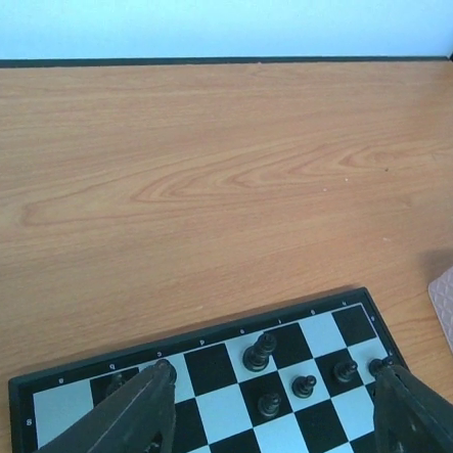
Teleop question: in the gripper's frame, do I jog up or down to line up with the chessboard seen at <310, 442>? Down
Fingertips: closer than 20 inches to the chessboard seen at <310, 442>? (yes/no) Yes
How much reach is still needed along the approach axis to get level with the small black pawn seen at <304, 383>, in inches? Around 5.7 inches
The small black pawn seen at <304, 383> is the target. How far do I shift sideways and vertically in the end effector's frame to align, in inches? 0.8 inches right; 5.4 inches down
